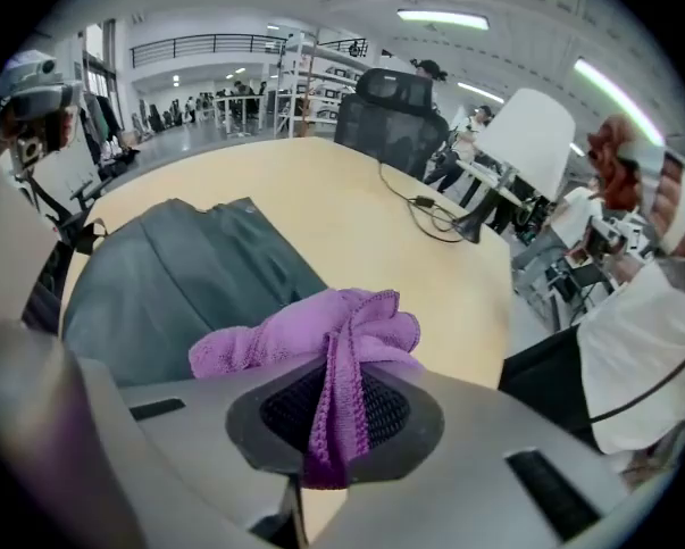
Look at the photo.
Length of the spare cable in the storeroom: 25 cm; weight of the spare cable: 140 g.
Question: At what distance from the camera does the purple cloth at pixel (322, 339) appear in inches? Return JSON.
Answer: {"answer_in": 4.3}

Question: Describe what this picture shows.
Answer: A gripper is at a light-coloured table with a purple cloth and a dark garment or fabric on it, in a large room with chairs, shelves and people in the background.

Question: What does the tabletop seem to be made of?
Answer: Wood or wood laminate

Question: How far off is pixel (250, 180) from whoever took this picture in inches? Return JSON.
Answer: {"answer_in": 14.1}

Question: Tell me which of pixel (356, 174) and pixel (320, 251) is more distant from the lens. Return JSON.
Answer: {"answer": "pixel (356, 174)"}

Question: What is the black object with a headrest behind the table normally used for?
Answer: Sitting on

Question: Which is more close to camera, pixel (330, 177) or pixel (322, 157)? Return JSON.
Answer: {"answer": "pixel (330, 177)"}

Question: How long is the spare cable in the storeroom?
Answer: 25 cm

